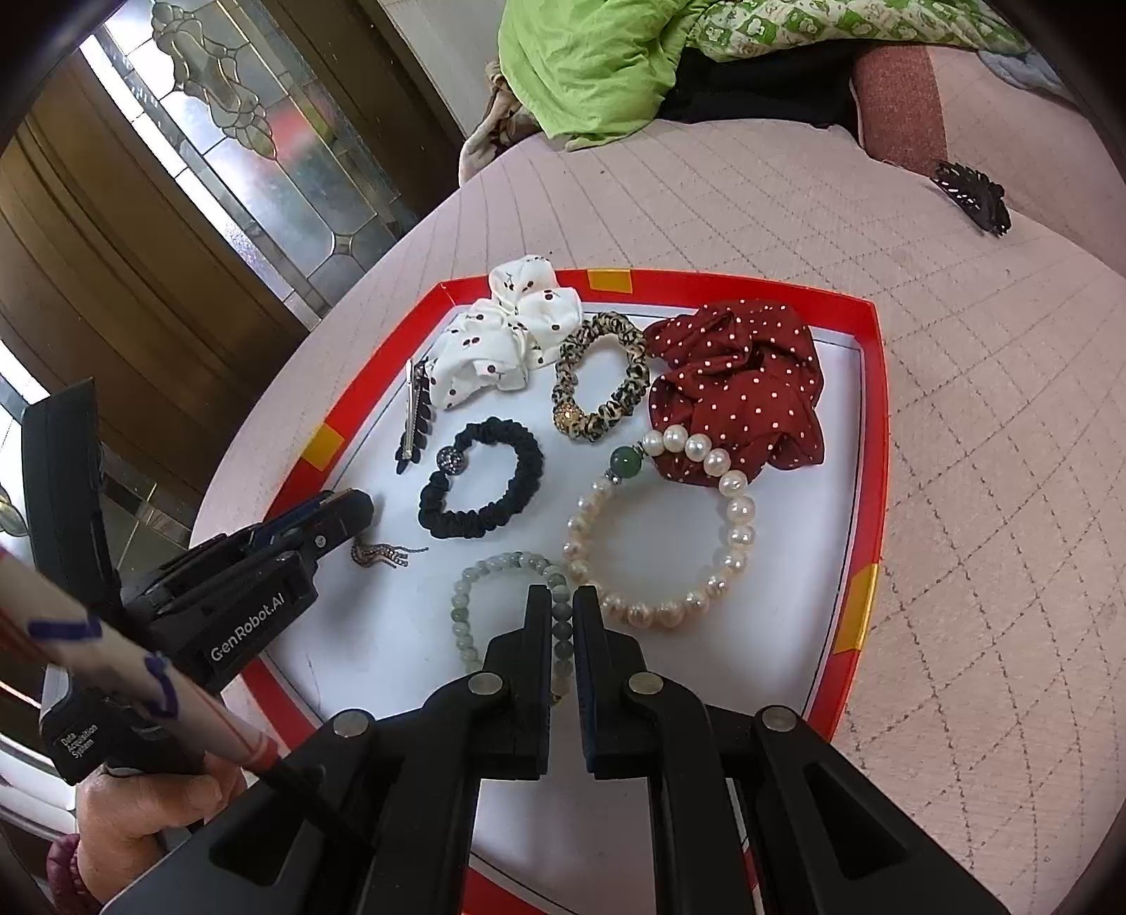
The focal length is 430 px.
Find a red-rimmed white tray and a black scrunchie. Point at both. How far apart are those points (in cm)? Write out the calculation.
Red-rimmed white tray: pixel (564, 840), depth ~ 10.8 cm
Black scrunchie: pixel (443, 522), depth ~ 17.6 cm
Difference in the image plane ~ 11.3 cm
Depth difference = 17.6 - 10.8 = 6.8 cm
Distance = sqrt(difference in the image plane**2 + depth difference**2) = sqrt(11.3**2 + 6.8**2) = 13.2 cm
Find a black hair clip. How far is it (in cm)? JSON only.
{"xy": [420, 414], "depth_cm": 21.6}
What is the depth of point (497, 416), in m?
0.21
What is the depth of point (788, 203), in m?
0.24
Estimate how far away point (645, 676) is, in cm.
7.8
